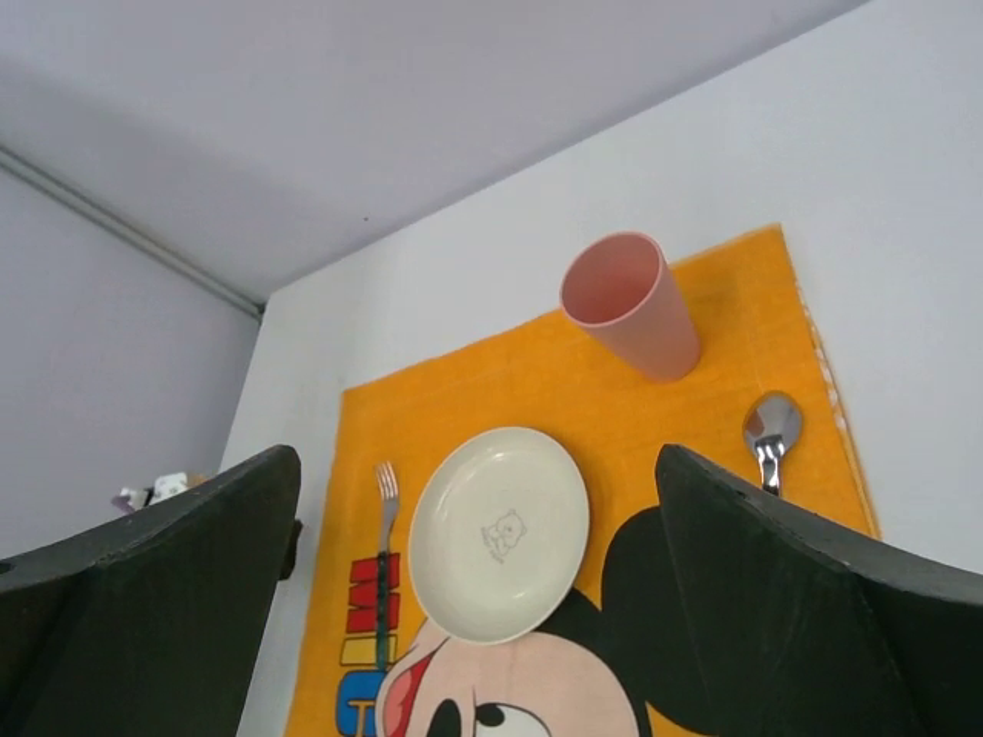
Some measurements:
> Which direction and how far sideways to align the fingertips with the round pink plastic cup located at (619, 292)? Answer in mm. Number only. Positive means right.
116
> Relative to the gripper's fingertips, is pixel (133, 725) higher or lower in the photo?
lower
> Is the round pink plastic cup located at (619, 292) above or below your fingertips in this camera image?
above
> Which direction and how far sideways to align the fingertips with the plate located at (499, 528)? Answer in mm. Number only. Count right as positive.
12
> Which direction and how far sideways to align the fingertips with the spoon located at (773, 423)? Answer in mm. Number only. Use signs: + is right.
223
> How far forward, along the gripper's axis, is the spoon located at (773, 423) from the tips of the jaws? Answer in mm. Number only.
188
